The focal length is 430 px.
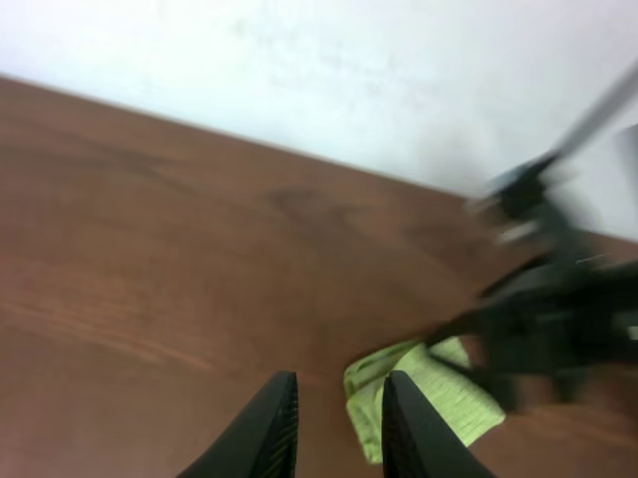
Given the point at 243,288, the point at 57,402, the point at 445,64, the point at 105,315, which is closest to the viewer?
the point at 57,402

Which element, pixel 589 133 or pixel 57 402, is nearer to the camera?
pixel 57 402

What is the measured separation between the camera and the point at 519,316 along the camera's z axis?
0.782 feet

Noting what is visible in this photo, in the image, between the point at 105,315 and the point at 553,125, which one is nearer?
the point at 105,315

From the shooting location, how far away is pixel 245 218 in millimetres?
579

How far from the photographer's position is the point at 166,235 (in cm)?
54.0

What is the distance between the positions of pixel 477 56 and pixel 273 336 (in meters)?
0.431

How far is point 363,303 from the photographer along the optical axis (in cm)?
53.9

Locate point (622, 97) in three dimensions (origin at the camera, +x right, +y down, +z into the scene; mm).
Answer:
(399, -186, 546)

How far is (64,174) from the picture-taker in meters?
0.561

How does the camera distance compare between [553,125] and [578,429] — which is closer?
[578,429]

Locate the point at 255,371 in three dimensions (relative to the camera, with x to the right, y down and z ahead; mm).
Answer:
(-67, 142, 466)

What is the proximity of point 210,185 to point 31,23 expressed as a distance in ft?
1.074

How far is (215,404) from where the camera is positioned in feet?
1.440

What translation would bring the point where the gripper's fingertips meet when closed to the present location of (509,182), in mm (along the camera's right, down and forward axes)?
(116, -69, 169)

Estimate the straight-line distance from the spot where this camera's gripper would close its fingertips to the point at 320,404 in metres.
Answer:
0.391

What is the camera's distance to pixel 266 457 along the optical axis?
64mm

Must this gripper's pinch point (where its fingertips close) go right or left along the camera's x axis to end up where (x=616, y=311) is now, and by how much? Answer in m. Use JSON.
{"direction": "right", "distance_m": 0.150}

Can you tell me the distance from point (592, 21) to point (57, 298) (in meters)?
0.680

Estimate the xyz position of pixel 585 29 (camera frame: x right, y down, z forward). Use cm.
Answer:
(31.8, -25.0, 49.8)

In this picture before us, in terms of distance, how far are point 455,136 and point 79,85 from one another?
56.7 cm

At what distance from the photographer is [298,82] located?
0.606 metres

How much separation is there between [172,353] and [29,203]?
0.856ft

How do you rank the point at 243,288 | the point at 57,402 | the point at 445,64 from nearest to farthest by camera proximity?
the point at 57,402
the point at 243,288
the point at 445,64

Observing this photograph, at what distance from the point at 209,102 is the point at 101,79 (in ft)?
0.527

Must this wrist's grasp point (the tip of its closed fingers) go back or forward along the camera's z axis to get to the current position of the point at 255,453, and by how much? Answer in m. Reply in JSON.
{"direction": "back", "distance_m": 0.035}

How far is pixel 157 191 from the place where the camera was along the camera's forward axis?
0.575 m
